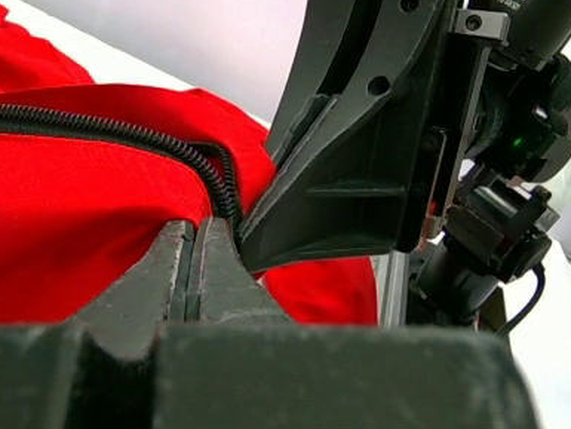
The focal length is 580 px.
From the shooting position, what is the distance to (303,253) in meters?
0.203

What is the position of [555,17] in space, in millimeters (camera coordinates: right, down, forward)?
(125, -92, 277)

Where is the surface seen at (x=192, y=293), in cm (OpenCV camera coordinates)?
(-1.5, 1.3, 9.5)

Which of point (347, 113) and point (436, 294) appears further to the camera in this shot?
point (436, 294)

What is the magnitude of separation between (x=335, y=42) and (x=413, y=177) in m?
0.058

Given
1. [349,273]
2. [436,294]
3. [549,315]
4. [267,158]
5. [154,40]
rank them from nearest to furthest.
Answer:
1. [267,158]
2. [349,273]
3. [436,294]
4. [549,315]
5. [154,40]

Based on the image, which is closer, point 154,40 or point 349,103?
point 349,103

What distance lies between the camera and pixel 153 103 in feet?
0.591

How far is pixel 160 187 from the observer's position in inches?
5.61

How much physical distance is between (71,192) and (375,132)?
118 millimetres

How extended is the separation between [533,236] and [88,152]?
1.410ft

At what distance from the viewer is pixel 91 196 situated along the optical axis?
0.142 meters

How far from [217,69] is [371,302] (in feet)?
1.645

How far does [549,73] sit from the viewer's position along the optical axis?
32.9cm

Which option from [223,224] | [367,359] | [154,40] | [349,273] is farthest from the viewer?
[154,40]

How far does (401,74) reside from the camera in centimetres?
20.2

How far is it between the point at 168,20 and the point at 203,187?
727 mm

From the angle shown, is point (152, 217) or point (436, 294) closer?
point (152, 217)

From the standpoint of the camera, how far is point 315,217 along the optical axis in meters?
0.206

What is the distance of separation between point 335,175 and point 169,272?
115 mm

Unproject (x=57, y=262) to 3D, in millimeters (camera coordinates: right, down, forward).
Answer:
(-59, 12, 147)

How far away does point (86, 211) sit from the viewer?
0.464ft

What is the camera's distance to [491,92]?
30.6 cm
